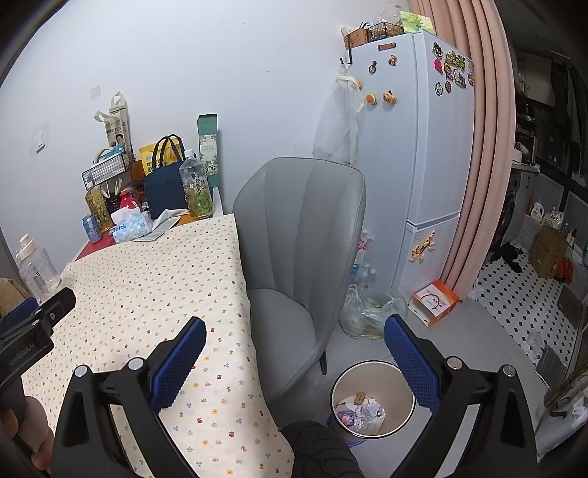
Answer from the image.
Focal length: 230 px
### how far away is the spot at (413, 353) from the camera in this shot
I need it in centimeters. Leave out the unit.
7.8

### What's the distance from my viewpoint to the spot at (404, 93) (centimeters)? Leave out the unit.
65.7

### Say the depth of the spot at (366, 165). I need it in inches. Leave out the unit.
41.6

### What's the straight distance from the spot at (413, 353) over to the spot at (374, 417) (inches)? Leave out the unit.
31.2

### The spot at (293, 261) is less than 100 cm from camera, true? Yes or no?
Yes

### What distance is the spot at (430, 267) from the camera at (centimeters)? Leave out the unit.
112.0

